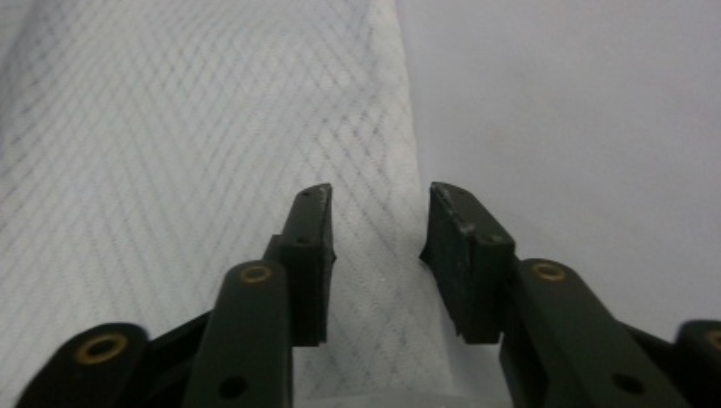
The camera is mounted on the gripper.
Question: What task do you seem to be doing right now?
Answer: I seem to be lining up my open gripper to grasp the edge of a white cloth.

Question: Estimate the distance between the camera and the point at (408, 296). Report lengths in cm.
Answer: 11.0 centimetres

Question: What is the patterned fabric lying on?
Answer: It is lying on a plain, pale, smooth surface.

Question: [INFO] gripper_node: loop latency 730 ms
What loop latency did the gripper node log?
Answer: 730 ms

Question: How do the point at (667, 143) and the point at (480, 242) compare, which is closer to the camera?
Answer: The point at (480, 242)

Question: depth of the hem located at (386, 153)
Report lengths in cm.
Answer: 12.8 centimetres

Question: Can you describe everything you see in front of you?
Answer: I see a white fabric with a criss-cross pattern on the left, its edge running up the middle of the view. To the right is a plain, pale surface. My two black gripper fingers reach in from the bottom, with brass-coloured rings at their joints.

